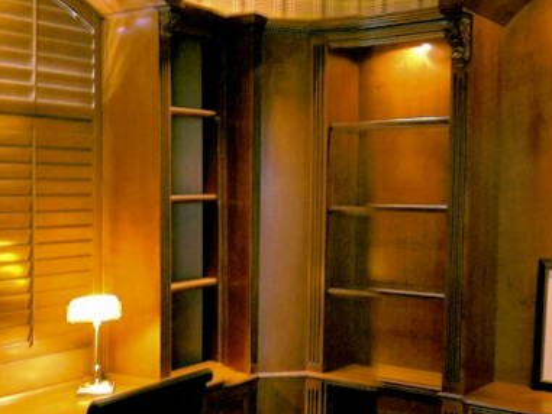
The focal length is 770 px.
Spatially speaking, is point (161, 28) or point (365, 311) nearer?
point (161, 28)

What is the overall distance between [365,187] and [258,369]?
45.6 inches

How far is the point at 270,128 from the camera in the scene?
161 inches

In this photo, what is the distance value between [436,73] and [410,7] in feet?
1.59

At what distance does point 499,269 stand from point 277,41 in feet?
5.43

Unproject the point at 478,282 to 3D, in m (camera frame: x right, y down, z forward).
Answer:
(0.99, 0.37, 3.77)

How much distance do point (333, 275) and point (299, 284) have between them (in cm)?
20

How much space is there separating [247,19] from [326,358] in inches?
72.0

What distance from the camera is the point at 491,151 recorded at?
3838mm

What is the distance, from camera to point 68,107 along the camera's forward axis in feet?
11.8

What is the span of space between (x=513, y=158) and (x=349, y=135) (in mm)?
898

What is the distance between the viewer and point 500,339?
389 cm

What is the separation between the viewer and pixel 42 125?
3481 millimetres

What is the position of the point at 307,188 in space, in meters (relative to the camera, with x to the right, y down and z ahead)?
(0.17, -0.10, 4.15)

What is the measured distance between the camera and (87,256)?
371 cm

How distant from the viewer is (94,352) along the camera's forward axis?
3.57m

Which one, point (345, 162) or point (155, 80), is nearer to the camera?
point (155, 80)

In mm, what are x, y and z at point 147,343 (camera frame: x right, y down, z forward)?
(-611, 650, 3684)

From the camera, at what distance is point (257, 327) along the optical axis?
4.06m

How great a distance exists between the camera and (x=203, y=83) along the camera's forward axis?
4095mm
